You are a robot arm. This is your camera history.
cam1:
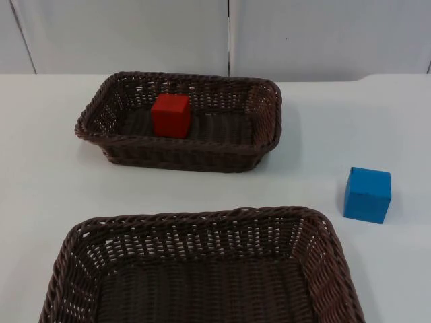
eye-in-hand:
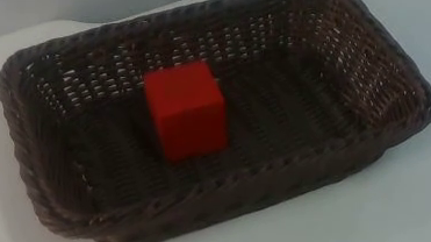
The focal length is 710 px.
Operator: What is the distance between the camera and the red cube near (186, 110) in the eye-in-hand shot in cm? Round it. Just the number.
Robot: 51
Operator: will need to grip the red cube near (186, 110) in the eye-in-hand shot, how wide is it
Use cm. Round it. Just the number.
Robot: 5
